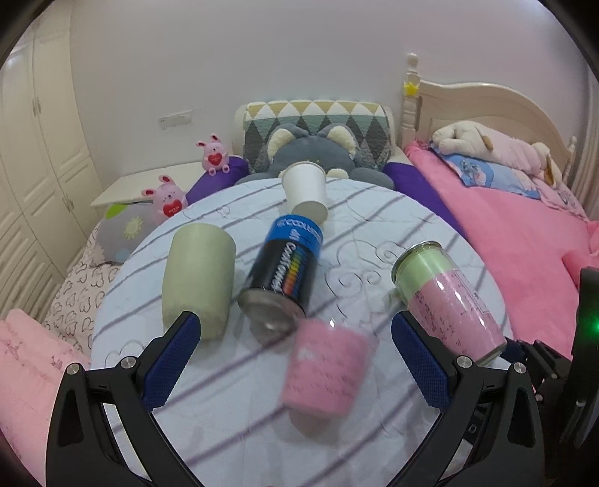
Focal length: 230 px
How far from the pale green cup @ (198, 274) is the grey plush cat @ (311, 150)? Use inches. Digits only.
29.8

Determine whether the white paper cup @ (305, 191) or the pink cup @ (326, 367) is closer to the camera.
pink cup

The grey plush cat @ (311, 150) and the pale green cup @ (198, 274): which one is nearer to the camera?
pale green cup

For this image, is the camera closer to the striped white cloth @ (374, 232) or not, when compared with the patterned cushion @ (315, 116)?
Yes.

I need to know which of the surface at (319, 436) and the surface at (253, 165) is farther from the camera.
surface at (253, 165)

what is distance of the surface at (441, 117) to the camera
Use inches. Digits only.
34.6

Distance between the white paper cup @ (305, 191) and the pink cup @ (326, 367) please
Use inches. Digits only.
9.1

What's the camera depth reading for the surface at (127, 88)? Use inches. Digits only.
34.9

